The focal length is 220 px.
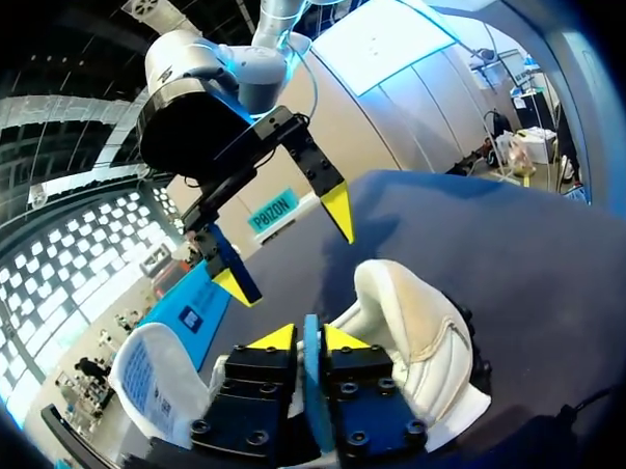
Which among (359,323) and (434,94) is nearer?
(359,323)

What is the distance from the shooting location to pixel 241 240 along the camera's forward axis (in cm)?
242.4

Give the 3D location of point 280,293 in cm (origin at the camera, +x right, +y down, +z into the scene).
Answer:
(-6.5, 11.9, 43.2)

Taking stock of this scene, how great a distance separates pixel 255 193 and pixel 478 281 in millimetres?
2222

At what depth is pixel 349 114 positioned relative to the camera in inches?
69.95

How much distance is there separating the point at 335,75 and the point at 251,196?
1.49 metres

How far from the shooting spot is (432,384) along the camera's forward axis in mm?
60

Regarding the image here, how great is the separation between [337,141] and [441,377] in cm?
205.5

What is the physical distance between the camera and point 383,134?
1854 mm

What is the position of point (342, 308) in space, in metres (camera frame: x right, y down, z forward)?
(0.038, 0.097, 0.273)

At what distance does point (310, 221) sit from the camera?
78.3cm

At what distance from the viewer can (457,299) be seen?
0.17m

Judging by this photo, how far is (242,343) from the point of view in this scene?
0.34 meters

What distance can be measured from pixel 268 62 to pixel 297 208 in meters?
1.47

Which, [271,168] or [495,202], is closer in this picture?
[495,202]

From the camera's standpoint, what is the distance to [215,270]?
159 mm

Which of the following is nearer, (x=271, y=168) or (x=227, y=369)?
(x=227, y=369)

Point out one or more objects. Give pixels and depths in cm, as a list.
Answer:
- thin blue insole (311, 377): 8.3 cm
